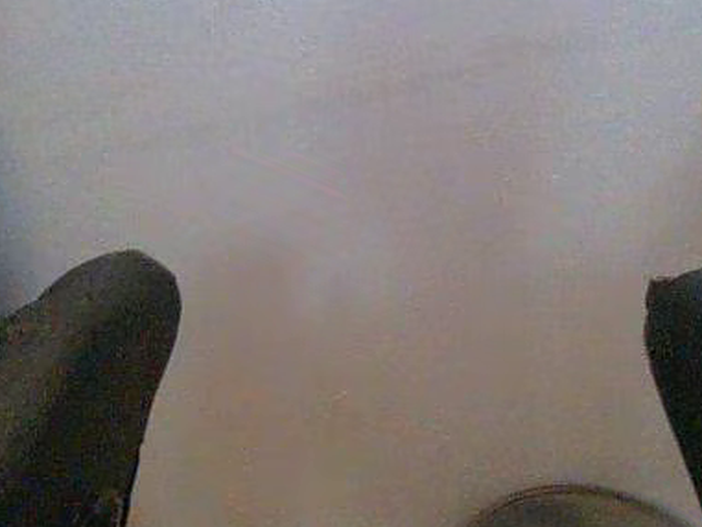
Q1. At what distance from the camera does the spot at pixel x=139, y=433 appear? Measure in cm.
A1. 9.0

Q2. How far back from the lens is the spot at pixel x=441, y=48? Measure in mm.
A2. 443

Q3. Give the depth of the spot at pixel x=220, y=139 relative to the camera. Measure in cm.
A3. 46.7

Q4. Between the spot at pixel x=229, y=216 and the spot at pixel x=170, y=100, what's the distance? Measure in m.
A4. 0.089

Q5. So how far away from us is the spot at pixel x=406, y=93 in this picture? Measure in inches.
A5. 18.0

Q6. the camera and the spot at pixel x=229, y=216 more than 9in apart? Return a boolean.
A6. true

